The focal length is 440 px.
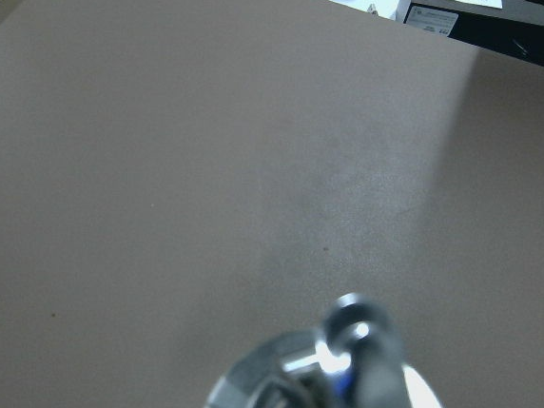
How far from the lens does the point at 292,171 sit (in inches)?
12.46

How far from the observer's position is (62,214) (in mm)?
291

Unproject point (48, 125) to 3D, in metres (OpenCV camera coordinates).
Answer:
(-0.166, -0.059, 0.325)

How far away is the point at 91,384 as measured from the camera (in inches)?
9.54

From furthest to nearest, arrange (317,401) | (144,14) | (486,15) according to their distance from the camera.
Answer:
(486,15) → (144,14) → (317,401)

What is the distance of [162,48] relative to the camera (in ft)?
1.210

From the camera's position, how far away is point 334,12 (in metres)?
0.400

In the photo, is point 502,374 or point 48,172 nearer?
point 502,374

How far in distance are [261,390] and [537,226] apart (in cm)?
22.2

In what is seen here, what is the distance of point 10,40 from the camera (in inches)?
14.31

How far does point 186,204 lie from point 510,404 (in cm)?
23.0

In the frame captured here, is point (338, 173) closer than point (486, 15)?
Yes

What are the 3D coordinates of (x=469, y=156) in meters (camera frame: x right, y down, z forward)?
(0.147, -0.035, 0.331)

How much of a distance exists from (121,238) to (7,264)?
71 mm

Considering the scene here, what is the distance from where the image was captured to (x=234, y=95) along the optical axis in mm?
348

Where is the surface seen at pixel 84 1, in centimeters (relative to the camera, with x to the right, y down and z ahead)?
(-16.7, -18.1, 39.1)

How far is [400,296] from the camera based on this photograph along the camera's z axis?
0.276 metres

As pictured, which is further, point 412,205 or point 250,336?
point 412,205

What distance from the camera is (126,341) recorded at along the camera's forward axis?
25.5cm

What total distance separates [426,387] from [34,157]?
11.69 inches

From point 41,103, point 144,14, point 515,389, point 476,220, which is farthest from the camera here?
point 144,14

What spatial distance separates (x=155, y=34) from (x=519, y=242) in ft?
1.069

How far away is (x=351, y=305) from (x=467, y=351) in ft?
0.237
